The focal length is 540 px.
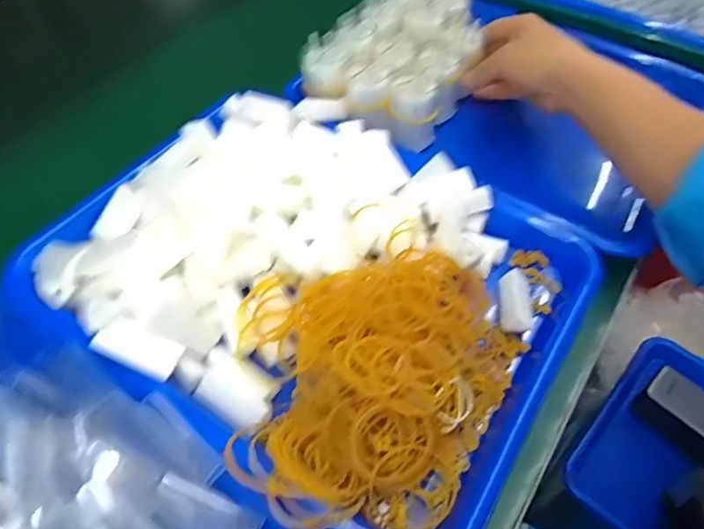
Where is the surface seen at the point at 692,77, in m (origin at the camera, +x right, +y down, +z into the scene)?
(0.318, -0.174, 0.489)

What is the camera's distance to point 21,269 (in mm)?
361

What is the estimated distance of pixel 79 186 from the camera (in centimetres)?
165.8

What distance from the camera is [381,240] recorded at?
0.367 meters

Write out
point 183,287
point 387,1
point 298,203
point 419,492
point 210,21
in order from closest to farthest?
point 419,492 → point 183,287 → point 298,203 → point 387,1 → point 210,21

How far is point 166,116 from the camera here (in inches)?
63.12

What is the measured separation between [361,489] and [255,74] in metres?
1.393

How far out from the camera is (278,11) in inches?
53.67

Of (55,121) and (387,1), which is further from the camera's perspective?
(55,121)

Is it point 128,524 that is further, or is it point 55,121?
point 55,121

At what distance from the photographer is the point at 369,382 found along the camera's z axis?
28.5 cm

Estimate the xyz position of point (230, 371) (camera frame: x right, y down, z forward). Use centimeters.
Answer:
(-7.2, 6.4, 33.1)

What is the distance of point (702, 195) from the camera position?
1.026 ft

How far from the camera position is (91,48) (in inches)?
58.06

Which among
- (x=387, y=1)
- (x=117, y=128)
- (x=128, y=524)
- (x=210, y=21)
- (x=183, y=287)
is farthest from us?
(x=117, y=128)

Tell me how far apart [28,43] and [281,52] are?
0.644m

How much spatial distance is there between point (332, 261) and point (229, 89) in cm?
132.6

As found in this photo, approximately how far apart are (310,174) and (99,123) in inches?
56.09

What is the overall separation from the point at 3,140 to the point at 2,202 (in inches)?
6.74

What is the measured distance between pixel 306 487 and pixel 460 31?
39.3 centimetres

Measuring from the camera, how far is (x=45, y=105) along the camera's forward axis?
1.538 meters

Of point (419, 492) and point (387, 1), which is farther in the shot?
point (387, 1)

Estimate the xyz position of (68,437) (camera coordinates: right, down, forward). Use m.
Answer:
(-0.143, 0.088, 0.284)
